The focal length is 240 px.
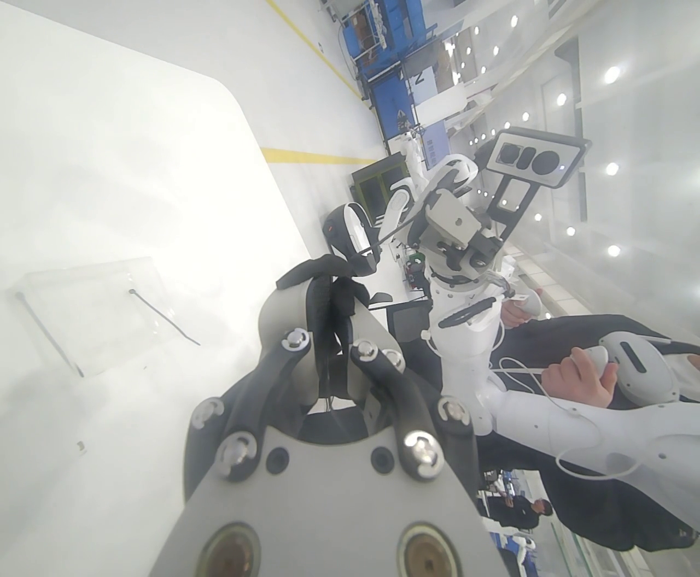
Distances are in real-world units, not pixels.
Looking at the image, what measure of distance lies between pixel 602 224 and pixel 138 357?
22.927ft

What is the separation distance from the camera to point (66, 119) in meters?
0.263

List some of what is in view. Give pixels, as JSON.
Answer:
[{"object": "clear sheet", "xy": [93, 312]}]

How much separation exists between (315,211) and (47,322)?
83.50 inches

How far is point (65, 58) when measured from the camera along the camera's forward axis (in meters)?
0.274

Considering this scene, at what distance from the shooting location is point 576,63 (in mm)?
4409

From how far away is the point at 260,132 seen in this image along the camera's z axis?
68.46 inches

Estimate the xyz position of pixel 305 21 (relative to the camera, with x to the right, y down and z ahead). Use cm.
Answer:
(-39.0, -336.8, 309.3)

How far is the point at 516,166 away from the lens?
0.749 feet

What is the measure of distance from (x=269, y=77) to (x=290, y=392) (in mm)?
2669

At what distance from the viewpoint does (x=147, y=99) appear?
0.349 meters

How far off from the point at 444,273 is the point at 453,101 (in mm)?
7086

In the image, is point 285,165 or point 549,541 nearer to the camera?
point 285,165

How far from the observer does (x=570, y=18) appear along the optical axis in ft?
13.218

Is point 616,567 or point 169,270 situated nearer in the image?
point 169,270

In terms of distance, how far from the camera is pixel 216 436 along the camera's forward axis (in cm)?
6.8

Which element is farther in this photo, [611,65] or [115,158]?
[611,65]

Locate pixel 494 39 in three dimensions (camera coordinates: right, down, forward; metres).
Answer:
(3.321, -5.209, 5.118)
